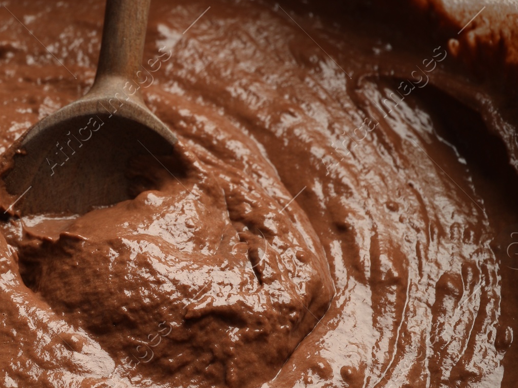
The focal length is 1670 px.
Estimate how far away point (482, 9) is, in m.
0.471
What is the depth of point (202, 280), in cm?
43.6
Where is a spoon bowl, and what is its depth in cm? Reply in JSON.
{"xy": [86, 153], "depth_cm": 46.2}
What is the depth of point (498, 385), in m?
0.431
